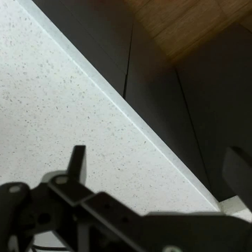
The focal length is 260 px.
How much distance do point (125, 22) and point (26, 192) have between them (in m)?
0.87

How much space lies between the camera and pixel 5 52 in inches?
12.57

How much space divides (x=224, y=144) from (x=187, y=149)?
104 mm

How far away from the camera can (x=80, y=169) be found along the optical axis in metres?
0.13

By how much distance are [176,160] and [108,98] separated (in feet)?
0.52

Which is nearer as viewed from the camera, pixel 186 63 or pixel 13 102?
pixel 13 102

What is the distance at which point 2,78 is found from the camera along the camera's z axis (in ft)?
1.11

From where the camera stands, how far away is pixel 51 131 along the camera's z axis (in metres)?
0.39

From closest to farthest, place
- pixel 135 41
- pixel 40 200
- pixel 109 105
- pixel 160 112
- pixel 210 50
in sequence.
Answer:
pixel 40 200 < pixel 109 105 < pixel 160 112 < pixel 135 41 < pixel 210 50

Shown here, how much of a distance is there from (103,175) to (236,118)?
40.9cm

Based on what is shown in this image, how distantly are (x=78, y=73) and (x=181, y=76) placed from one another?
813 mm

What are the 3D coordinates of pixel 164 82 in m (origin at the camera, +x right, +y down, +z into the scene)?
(0.119, -0.133, 0.809)

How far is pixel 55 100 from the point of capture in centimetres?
35.4

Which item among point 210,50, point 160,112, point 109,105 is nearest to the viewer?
point 109,105

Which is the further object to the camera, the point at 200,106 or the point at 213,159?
the point at 200,106

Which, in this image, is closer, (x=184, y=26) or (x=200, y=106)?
(x=200, y=106)

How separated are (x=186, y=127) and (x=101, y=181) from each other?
0.35 meters

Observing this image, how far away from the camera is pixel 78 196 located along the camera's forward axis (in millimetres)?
101

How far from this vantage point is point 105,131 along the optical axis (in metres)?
0.38

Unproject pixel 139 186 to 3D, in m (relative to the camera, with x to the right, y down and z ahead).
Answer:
(0.023, 0.104, 0.442)

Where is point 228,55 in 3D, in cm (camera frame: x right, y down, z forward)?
(35.9, -24.9, 93.5)

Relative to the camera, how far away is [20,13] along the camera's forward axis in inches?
11.50

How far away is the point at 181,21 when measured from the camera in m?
1.17
